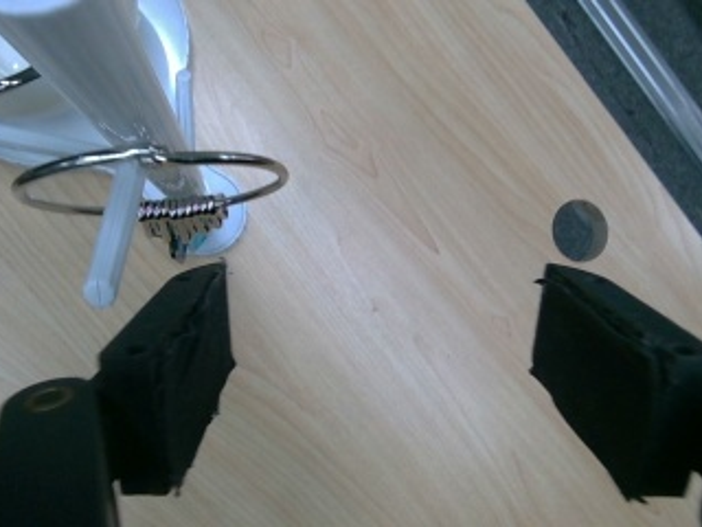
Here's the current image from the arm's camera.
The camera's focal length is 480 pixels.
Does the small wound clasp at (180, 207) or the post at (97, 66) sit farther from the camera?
the small wound clasp
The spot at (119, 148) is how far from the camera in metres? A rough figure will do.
about 0.12 meters
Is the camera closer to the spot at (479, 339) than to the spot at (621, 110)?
yes
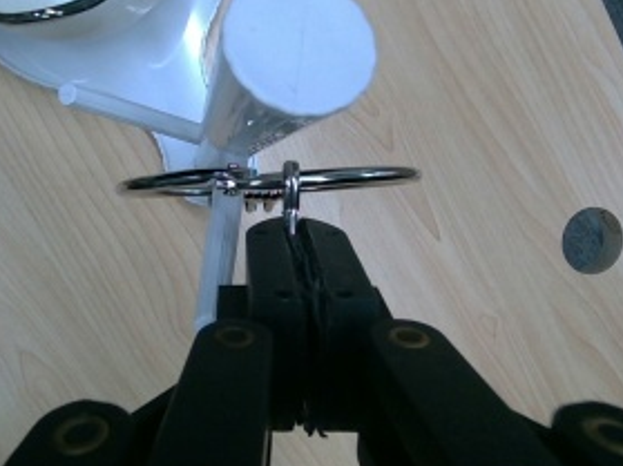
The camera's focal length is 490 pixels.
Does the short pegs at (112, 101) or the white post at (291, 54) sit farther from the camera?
the short pegs
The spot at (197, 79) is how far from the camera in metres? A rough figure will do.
about 0.30 meters
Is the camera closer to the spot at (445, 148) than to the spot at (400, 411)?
no
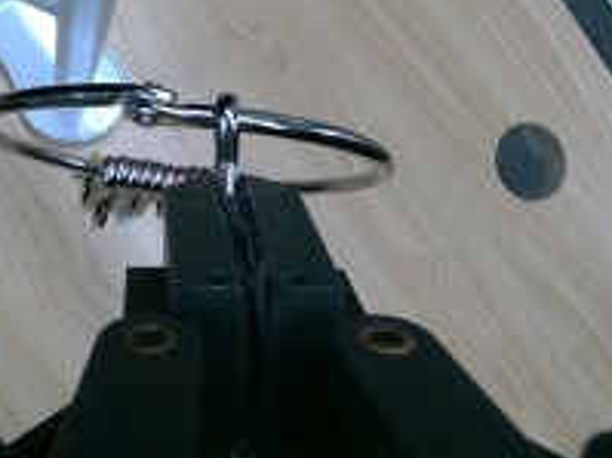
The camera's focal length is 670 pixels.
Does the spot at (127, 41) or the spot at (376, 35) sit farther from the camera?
the spot at (376, 35)
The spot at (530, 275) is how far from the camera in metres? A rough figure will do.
about 0.45 meters
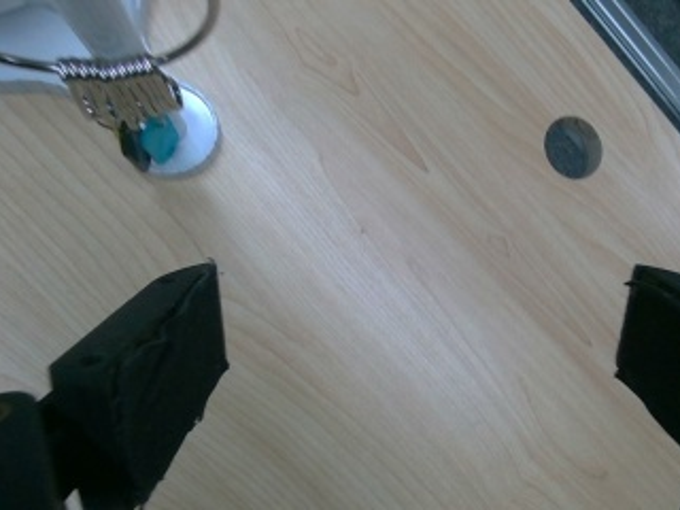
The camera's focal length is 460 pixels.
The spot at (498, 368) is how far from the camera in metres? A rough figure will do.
about 0.31 meters
